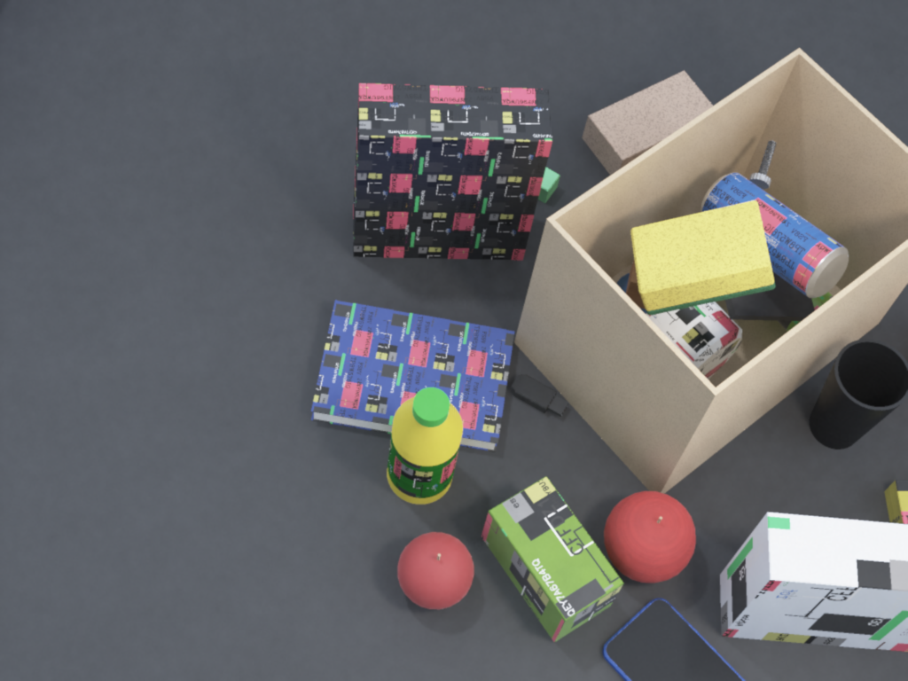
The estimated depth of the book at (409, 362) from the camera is 136 centimetres.
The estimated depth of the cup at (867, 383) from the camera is 136 centimetres.
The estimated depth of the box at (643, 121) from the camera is 149 centimetres.
